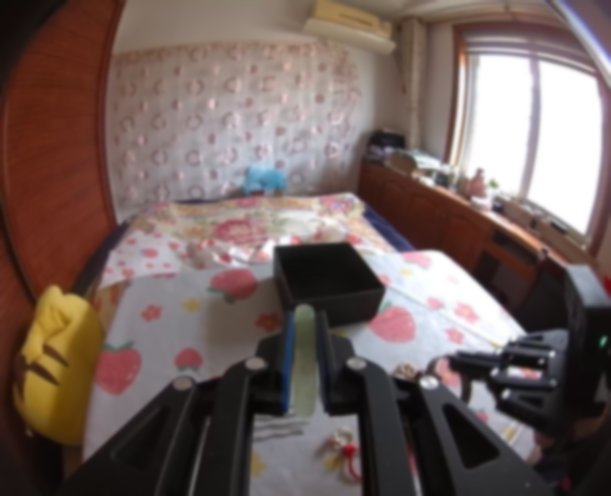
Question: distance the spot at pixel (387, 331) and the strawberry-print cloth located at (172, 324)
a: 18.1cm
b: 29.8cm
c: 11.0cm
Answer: b: 29.8cm

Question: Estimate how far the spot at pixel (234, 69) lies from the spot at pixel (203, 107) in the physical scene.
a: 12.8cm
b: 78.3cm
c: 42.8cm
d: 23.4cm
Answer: c: 42.8cm

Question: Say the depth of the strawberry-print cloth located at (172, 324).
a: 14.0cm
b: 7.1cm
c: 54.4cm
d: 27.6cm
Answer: d: 27.6cm

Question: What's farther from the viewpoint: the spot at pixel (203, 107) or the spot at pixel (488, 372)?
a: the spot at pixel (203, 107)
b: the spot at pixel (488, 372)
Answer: a: the spot at pixel (203, 107)

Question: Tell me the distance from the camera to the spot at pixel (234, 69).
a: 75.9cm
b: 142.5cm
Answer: b: 142.5cm

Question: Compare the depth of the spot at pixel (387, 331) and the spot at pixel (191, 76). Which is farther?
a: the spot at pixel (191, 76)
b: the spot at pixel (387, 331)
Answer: a: the spot at pixel (191, 76)

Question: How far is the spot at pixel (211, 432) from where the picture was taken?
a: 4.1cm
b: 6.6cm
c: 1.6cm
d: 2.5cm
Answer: a: 4.1cm

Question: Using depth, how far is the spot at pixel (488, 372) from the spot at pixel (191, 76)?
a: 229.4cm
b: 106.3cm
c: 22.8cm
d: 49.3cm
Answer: a: 229.4cm

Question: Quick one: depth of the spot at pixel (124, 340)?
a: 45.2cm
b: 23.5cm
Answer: b: 23.5cm

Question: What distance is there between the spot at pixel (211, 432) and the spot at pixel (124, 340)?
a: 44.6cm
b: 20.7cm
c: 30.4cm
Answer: c: 30.4cm

